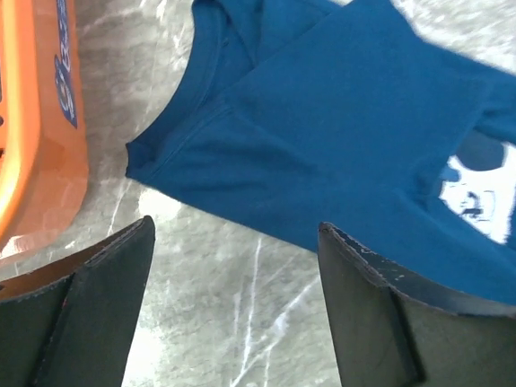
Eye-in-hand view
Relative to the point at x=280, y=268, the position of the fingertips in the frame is higher.
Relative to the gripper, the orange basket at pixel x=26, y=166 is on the left.
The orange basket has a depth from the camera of 12.2 cm.
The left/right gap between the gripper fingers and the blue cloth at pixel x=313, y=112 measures 6.1 cm right.
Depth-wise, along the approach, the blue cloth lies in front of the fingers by 16.8 cm.
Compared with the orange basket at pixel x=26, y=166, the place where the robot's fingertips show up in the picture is lower.
